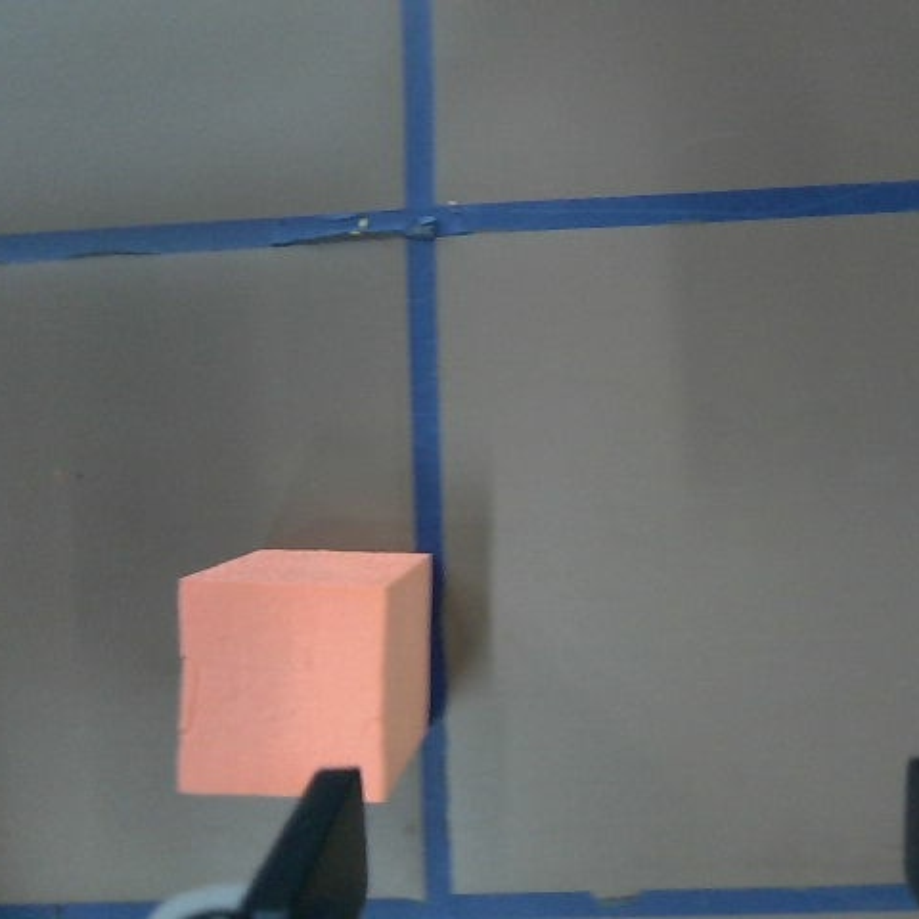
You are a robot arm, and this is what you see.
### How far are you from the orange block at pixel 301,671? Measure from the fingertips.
About 0.124 meters from the orange block at pixel 301,671.

